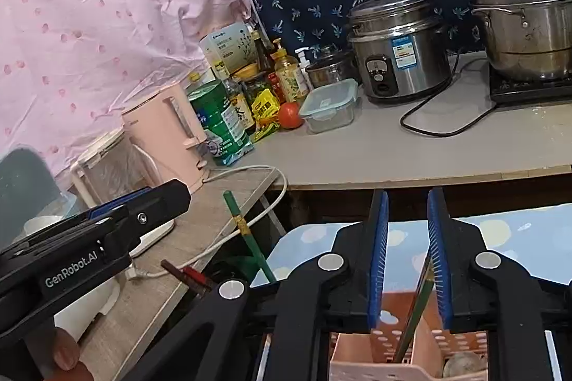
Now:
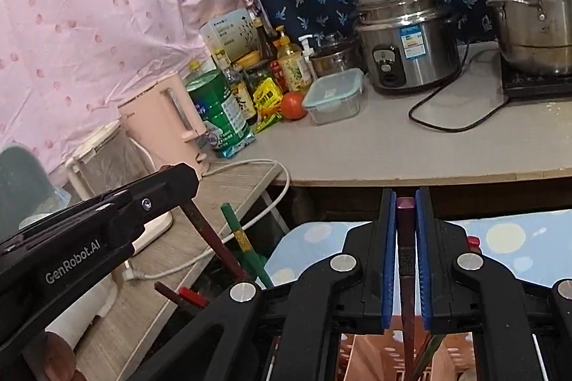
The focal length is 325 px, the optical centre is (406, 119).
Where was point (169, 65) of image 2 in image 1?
[170, 75]
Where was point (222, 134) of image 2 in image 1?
[222, 142]
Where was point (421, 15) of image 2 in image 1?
[411, 26]
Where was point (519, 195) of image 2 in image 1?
[507, 195]
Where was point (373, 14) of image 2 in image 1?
[365, 26]
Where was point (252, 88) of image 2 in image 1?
[250, 99]
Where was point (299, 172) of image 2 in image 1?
[296, 177]
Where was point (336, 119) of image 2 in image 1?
[332, 127]
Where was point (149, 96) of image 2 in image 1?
[151, 105]
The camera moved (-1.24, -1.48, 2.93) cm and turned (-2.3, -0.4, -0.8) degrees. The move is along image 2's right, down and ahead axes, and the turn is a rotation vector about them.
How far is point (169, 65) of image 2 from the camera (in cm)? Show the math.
In image 1: (170, 75)
Lens distortion: too large to triangulate
Depth ~ 73.7 cm
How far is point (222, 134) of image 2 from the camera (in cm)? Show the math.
In image 1: (222, 142)
Lens distortion: too large to triangulate
Depth ~ 71.6 cm
